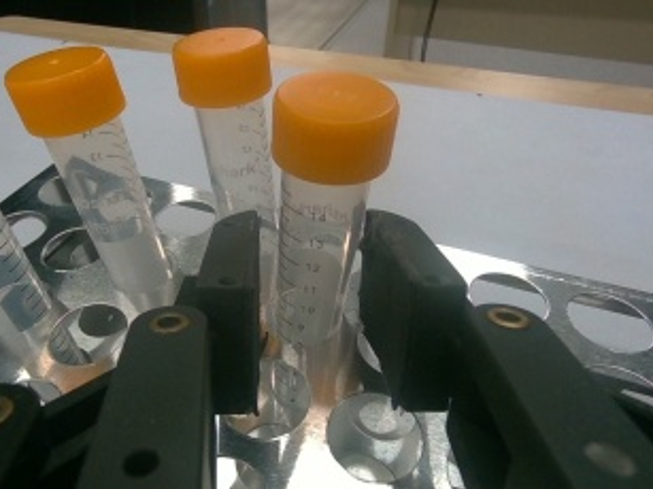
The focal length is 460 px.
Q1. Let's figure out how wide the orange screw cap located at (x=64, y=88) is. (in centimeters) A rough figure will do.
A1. 2

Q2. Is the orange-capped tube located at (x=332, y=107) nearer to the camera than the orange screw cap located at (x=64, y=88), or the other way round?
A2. orange-capped tube

